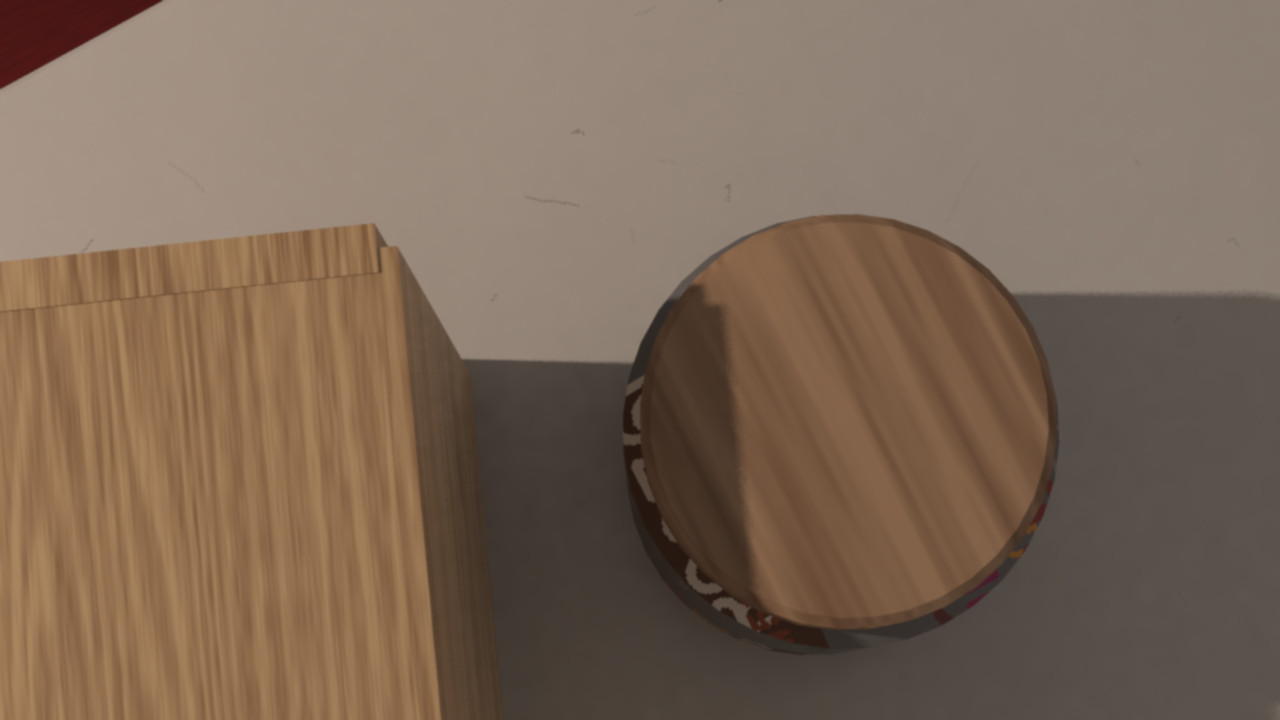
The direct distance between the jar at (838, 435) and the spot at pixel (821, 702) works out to 12.6 centimeters.
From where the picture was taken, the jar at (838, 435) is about 45.1 centimeters away.
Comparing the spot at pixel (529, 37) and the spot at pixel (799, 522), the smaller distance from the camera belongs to the spot at pixel (799, 522).
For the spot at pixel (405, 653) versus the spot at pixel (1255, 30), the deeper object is the spot at pixel (1255, 30).
